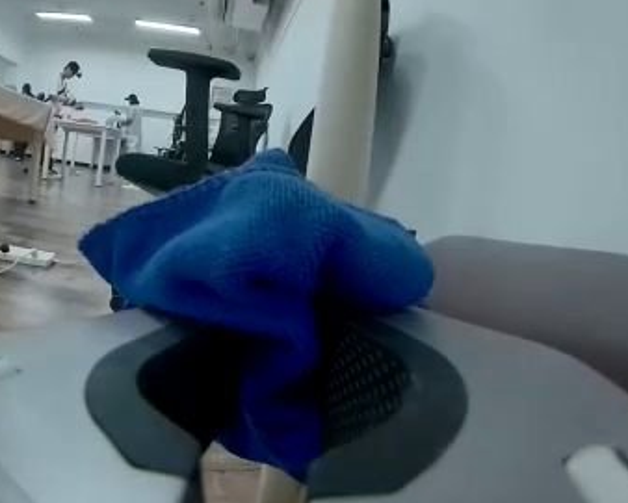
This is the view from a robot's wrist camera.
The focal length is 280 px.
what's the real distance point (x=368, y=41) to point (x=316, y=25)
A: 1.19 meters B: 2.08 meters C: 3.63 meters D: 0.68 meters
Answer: B
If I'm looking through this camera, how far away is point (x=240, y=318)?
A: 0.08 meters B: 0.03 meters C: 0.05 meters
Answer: A
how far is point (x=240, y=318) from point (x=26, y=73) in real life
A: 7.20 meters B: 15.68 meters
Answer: A
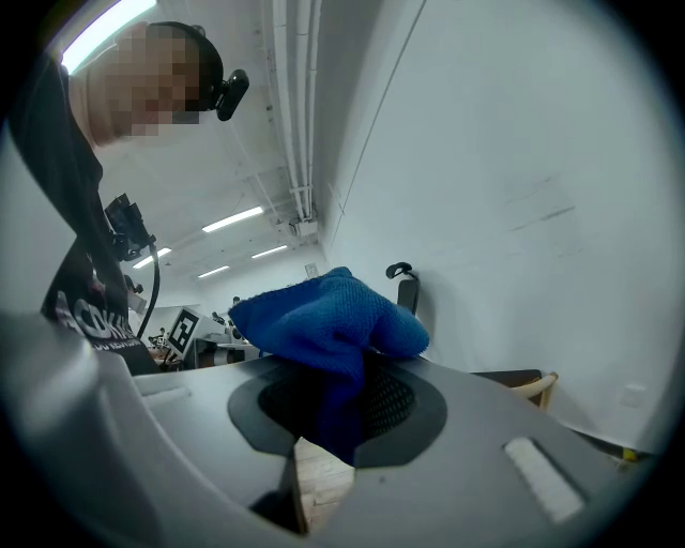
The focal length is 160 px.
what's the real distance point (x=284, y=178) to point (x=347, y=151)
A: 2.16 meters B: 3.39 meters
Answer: A
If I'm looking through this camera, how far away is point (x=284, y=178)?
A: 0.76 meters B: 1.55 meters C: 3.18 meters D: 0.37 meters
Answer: C
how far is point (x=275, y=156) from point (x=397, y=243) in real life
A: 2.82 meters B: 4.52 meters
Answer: A
